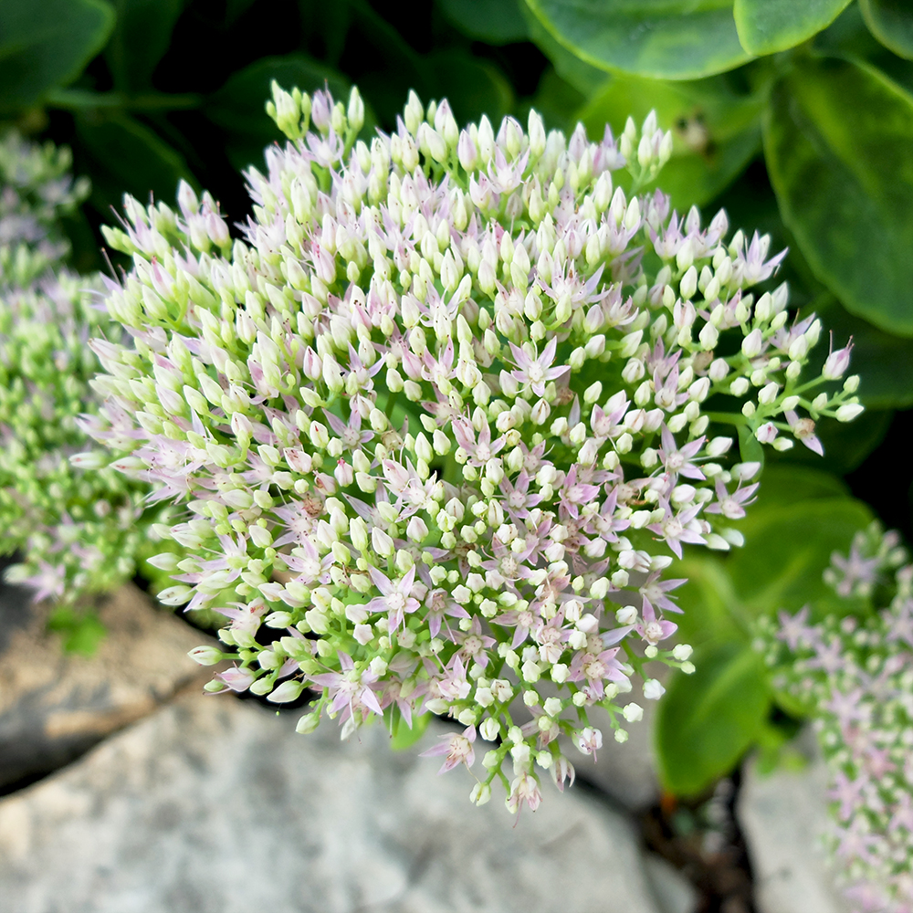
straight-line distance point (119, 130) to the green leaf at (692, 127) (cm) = 12
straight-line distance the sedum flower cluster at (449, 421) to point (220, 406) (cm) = 4
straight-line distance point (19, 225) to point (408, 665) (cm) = 14
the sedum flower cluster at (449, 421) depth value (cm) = 20
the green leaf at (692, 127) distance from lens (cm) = 25
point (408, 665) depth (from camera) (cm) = 20
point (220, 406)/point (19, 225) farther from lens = point (19, 225)
